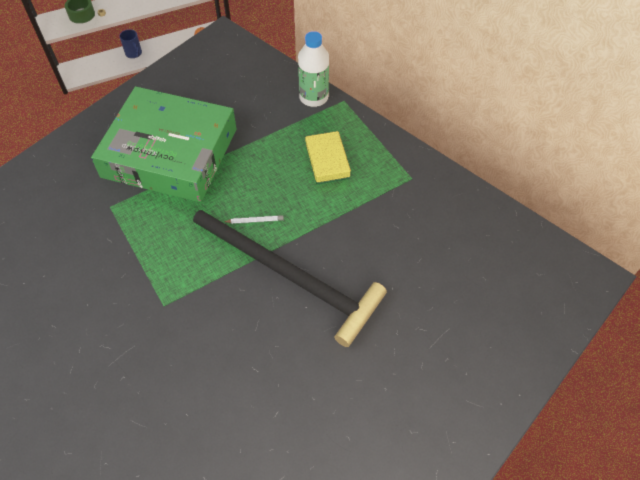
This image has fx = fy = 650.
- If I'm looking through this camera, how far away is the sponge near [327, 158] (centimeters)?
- approx. 115.2 cm
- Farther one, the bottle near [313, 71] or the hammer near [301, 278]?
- the bottle
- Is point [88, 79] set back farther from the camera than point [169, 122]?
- yes
